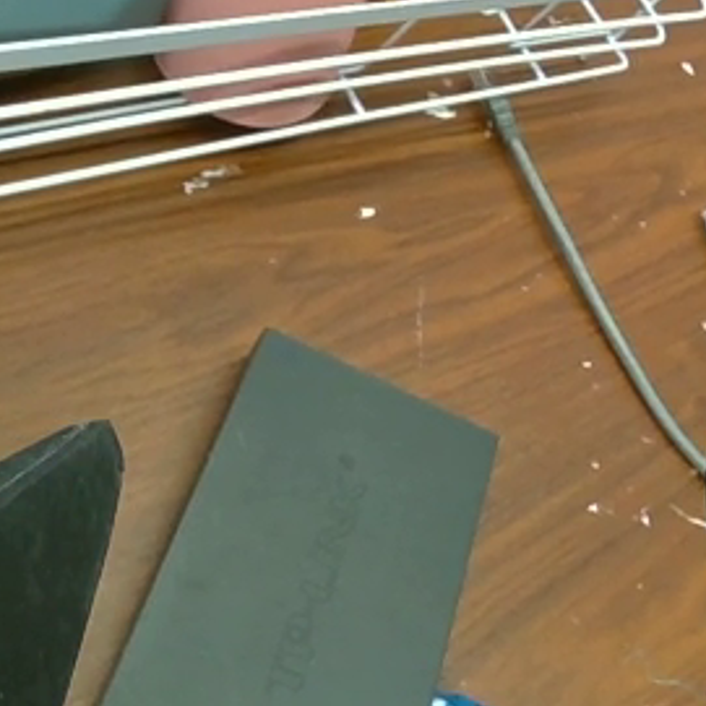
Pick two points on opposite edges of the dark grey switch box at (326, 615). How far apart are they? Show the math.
Physical size ≈ 9.7 cm
Endpoints: (168, 556), (441, 658)
Apparent size = √((441 - 168)² + (658 - 556)²) = 291 px
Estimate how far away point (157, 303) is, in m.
0.384
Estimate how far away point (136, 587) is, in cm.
33.3
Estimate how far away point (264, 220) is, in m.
0.423
